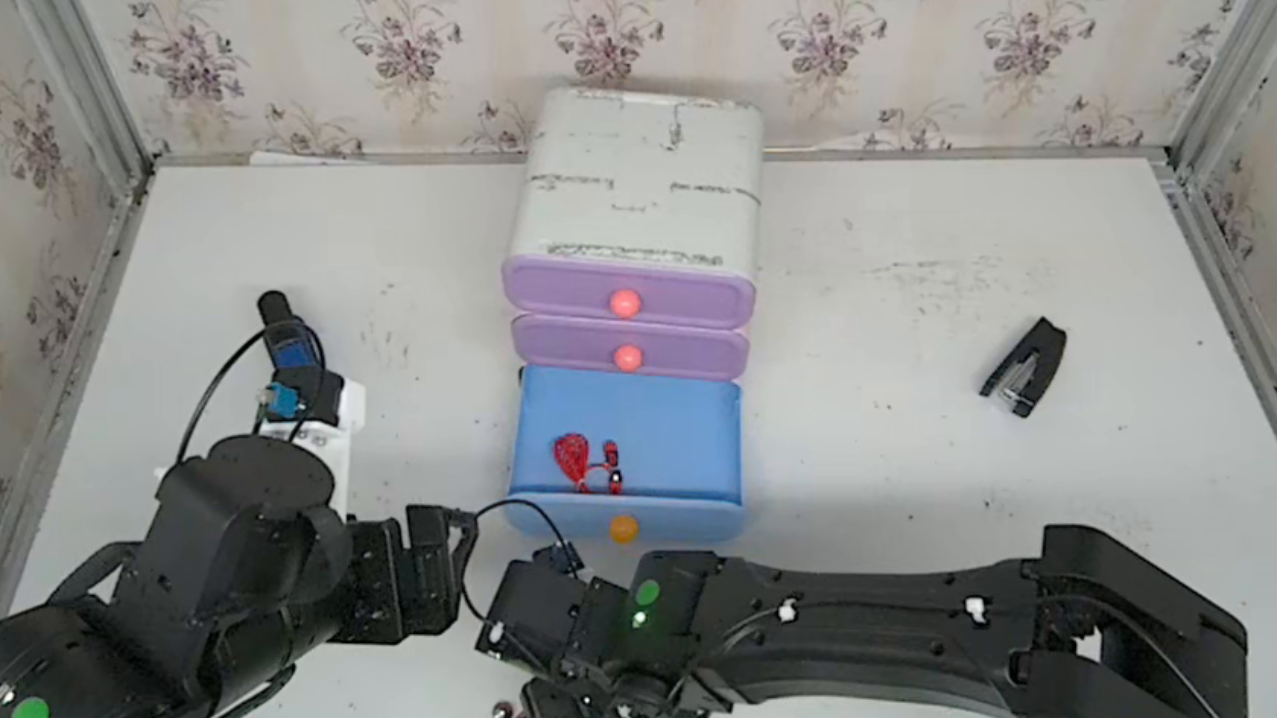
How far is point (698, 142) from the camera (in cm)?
93.4
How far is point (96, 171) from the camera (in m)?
1.21
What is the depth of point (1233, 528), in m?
0.96
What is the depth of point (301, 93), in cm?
120.1
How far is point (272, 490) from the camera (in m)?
0.47
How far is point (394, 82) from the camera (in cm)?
119.4
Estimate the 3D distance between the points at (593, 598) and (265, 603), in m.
0.22
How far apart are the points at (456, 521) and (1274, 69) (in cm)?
97.9
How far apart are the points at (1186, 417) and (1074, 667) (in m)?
0.67
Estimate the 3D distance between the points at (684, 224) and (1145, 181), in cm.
63.2
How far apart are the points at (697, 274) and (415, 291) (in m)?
0.38
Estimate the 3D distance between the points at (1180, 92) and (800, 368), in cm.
55.3
